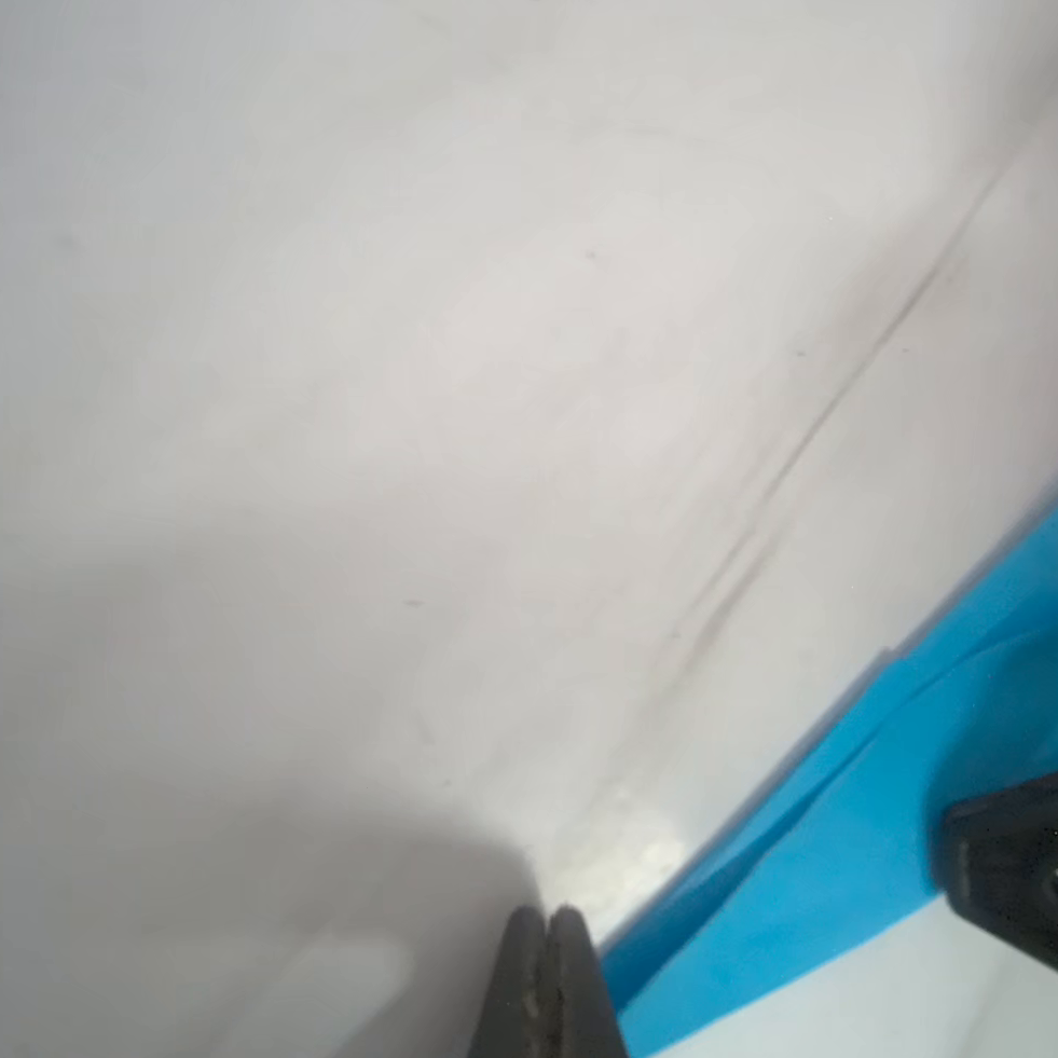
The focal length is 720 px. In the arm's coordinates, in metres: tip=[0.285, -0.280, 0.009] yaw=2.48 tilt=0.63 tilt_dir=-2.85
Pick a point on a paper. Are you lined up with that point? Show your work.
Paper: pixel (976, 722)
Going straight down, the gripper lands at: (529, 949)
Offset right in the picture ≈ 0.087 m
Offset up in the picture ≈ 0.022 m
Picture right, in the arm's axes = (cos(yaw), sin(yaw)) = (cos(2.48), sin(2.48)) = (-0.789, 0.614)
Picture up, in the arm's axes = (-sin(yaw), cos(yaw)) = (-0.614, -0.789)
Move = offset right × picture right + offset up × picture up = 0.087 × (-0.789, 0.614) + 0.022 × (-0.614, -0.789) = (-0.082, 0.036) m
Goal = tip + move = (0.285, -0.280) + (-0.082, 0.036) = (0.203, -0.244) m
Length of the move = √((-0.082)² + 0.036²) = 0.090 m
Lined up (within 0.02 m)? 0.090 ≥ 0.02, so no
